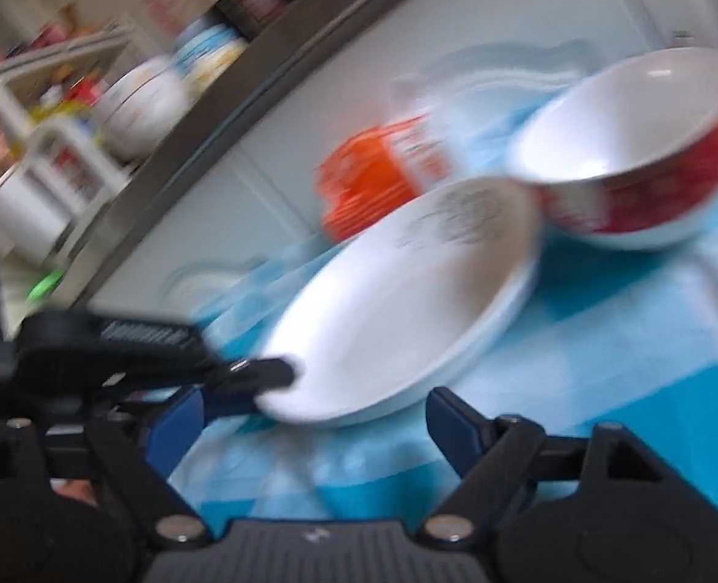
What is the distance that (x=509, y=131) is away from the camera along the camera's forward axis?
0.333 meters

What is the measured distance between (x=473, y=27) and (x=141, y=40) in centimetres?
69.2

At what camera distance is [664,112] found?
145 millimetres

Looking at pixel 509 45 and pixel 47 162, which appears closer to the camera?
pixel 509 45

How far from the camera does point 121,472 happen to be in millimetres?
65

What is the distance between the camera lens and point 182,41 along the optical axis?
1.887 feet

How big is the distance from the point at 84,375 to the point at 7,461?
0.106 m

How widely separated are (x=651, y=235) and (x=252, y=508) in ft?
0.656

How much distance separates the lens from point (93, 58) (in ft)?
2.044

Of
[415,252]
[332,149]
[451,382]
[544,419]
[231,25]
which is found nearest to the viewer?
[544,419]

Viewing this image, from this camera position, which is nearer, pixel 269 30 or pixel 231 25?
pixel 269 30

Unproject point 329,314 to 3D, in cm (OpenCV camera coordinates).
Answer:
(-1.7, 1.4, 27.2)

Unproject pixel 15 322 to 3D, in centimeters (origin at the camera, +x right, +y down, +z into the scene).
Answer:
(-52.5, 5.0, 55.7)

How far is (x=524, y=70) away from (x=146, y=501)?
36.6 cm

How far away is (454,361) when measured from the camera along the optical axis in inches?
6.47

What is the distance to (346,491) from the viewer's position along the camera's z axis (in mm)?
167

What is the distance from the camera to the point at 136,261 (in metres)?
0.522
